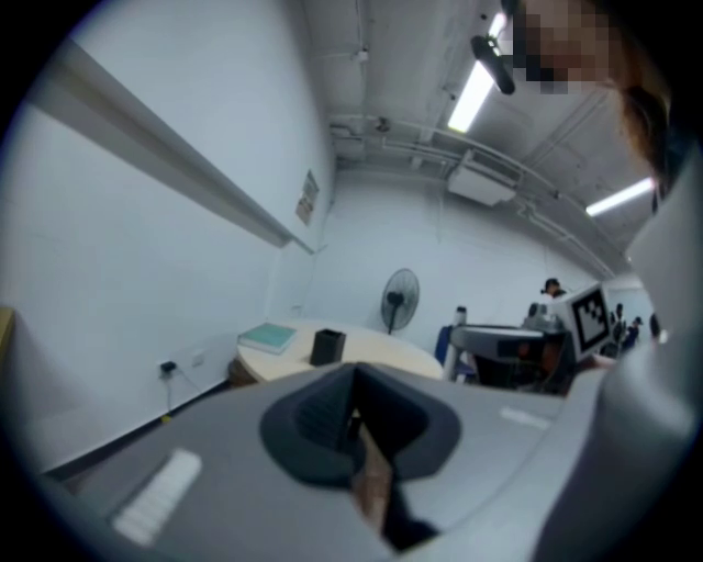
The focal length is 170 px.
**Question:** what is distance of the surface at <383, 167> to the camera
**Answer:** about 231.0 centimeters

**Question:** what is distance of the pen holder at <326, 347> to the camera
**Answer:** about 51.1 centimeters

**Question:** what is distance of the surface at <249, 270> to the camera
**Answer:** about 122.5 centimeters

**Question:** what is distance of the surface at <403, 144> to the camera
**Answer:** about 180.1 centimeters

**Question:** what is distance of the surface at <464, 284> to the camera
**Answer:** about 220.9 centimeters

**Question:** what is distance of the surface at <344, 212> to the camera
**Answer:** about 236.3 centimeters

